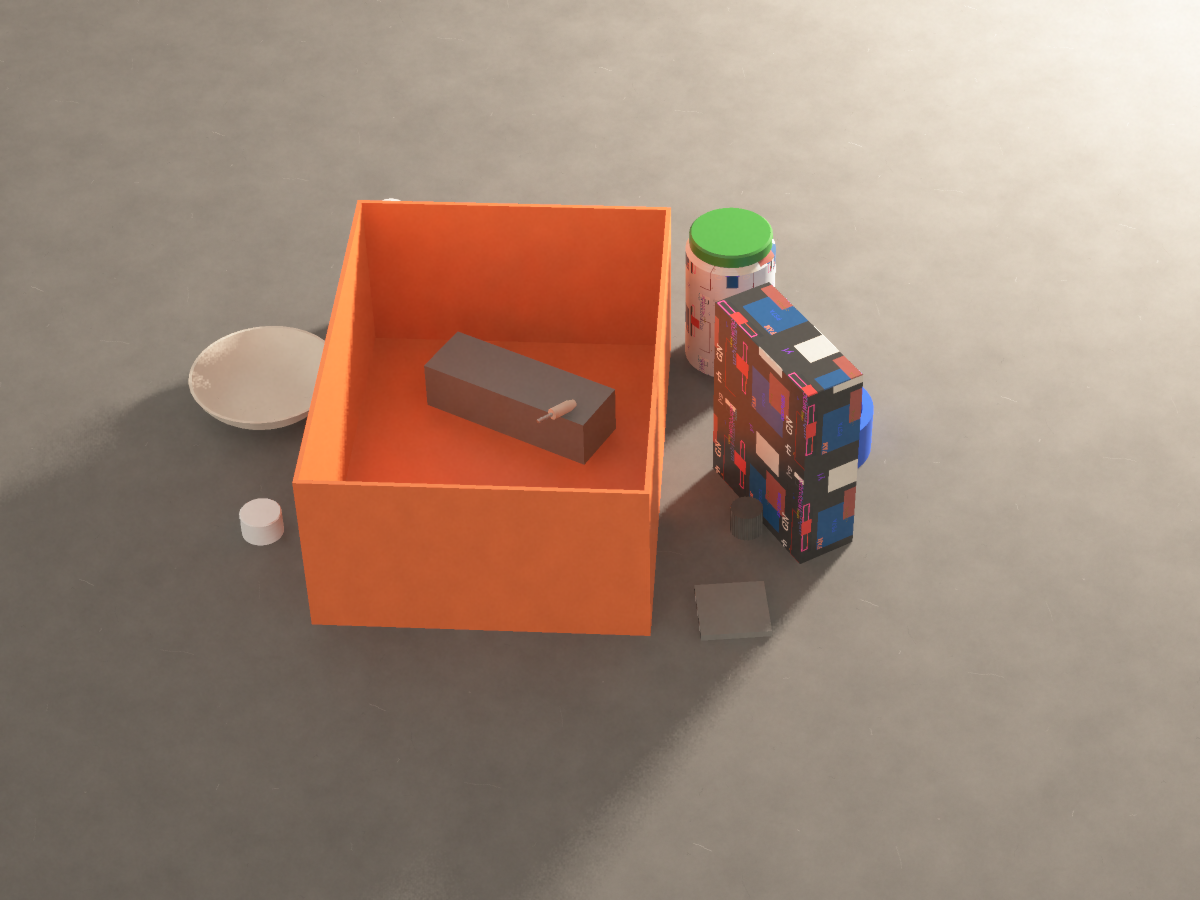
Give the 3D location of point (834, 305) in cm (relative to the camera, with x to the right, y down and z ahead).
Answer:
(23.7, -14.6, 254.9)

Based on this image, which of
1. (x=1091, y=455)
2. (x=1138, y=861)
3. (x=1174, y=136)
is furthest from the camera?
(x=1174, y=136)

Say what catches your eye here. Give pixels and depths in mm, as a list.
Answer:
- plug [559, 410]: 2340 mm
- box [786, 420]: 2192 mm

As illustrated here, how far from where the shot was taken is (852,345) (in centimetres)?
250.1

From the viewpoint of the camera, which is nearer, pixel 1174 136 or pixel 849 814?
pixel 849 814

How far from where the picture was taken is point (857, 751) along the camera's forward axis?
6.911ft

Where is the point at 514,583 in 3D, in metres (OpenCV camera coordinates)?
(-0.074, 0.115, 2.178)

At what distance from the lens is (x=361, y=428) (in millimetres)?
2419

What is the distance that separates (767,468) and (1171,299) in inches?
21.25

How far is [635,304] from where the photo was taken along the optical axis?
8.103 ft

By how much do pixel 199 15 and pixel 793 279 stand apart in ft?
2.791

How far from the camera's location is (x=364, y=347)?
245.2 cm

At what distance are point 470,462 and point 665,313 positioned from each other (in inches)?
9.19

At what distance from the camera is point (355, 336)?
2396 mm

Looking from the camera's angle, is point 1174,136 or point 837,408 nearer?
point 837,408

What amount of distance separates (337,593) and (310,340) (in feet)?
1.193

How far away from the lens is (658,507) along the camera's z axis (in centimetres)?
230.5

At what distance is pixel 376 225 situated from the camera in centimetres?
242.6
